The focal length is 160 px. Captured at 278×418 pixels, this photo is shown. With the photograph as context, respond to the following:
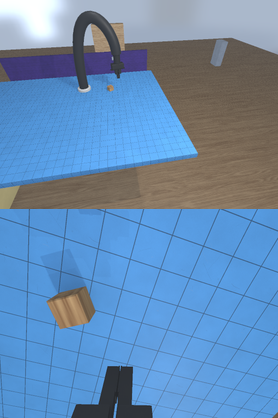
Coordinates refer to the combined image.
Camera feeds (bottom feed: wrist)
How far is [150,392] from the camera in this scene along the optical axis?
26.3 cm

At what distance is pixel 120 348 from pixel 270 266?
208 millimetres

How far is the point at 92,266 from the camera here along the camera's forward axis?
0.181 meters

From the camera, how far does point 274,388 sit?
0.851 ft

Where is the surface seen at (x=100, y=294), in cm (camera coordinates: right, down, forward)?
(-4.7, -2.2, 19.4)

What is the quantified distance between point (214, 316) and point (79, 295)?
0.166 metres

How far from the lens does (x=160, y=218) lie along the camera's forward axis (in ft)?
0.532

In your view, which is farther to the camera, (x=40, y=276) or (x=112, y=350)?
(x=112, y=350)

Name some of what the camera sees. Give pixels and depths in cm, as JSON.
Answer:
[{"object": "cube", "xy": [72, 307], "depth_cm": 16.5}]

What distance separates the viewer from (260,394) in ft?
0.872

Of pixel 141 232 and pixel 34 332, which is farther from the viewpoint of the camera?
pixel 34 332

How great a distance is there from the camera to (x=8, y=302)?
198mm

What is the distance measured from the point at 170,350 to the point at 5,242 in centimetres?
23.4

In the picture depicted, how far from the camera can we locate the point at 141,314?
0.205 metres

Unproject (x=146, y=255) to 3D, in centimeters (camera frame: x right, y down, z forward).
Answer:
(0.8, -6.3, 17.6)

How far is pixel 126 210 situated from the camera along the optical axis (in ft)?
0.522

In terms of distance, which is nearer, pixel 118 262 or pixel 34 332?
pixel 118 262

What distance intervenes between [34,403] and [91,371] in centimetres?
12.7
